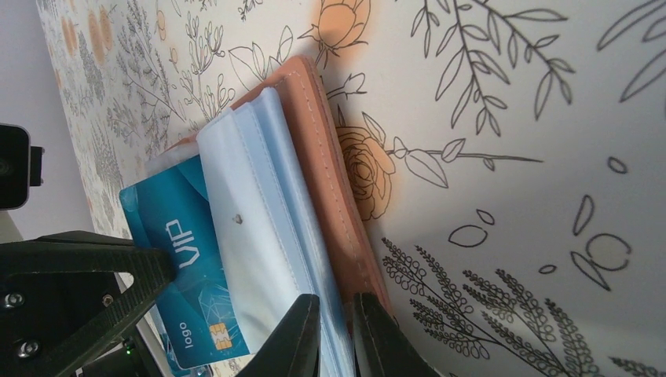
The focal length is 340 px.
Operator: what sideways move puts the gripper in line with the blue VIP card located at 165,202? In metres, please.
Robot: My estimate is 0.076 metres to the left.
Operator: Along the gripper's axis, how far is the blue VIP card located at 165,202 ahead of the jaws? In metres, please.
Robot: Around 0.054 metres forward.
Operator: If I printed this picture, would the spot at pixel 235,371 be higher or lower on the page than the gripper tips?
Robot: In the picture, the spot at pixel 235,371 appears lower than the gripper tips.
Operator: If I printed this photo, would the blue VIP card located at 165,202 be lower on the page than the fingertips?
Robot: No.
